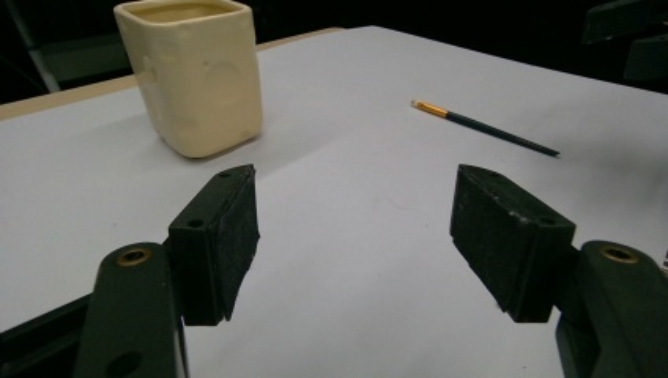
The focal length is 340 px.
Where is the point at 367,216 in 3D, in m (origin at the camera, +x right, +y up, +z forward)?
(0.024, -0.019, 0.243)

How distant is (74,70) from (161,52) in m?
1.60

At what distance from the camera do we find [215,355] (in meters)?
0.16

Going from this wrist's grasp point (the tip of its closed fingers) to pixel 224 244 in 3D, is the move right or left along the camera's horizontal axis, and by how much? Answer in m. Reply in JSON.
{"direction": "left", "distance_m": 0.035}

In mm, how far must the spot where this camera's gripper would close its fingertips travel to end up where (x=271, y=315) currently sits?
104

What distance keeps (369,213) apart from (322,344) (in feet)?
0.33

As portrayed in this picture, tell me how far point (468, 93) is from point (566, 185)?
17.8cm

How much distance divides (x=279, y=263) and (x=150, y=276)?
0.14 metres

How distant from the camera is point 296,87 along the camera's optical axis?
0.42m

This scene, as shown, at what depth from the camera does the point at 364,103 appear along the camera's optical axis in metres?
0.39

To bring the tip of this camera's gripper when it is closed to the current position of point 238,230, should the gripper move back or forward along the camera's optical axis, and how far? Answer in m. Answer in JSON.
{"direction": "back", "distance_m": 0.024}

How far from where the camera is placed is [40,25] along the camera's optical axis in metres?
1.39

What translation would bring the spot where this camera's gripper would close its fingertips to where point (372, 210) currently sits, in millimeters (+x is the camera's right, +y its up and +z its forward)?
(18, -13, 136)

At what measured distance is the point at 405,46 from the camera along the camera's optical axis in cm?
55.8

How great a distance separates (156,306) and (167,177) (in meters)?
0.24

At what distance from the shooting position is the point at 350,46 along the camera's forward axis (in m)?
0.55

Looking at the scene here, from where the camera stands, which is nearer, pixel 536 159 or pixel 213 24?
pixel 213 24

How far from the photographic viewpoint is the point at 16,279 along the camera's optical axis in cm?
19.4

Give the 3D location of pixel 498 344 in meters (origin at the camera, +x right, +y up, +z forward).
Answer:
(0.083, -0.078, 0.172)

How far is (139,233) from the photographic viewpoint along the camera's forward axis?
0.22 m

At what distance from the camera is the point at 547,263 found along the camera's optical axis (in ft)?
0.24

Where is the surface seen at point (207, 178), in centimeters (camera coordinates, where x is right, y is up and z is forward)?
(-10.1, 0.8, 27.2)

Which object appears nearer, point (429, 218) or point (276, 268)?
point (276, 268)

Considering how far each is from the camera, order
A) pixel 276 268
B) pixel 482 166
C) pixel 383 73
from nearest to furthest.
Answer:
pixel 276 268, pixel 482 166, pixel 383 73

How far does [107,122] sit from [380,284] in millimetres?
317

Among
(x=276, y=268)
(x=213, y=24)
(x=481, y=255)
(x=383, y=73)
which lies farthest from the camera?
(x=383, y=73)

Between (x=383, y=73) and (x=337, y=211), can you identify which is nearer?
(x=337, y=211)
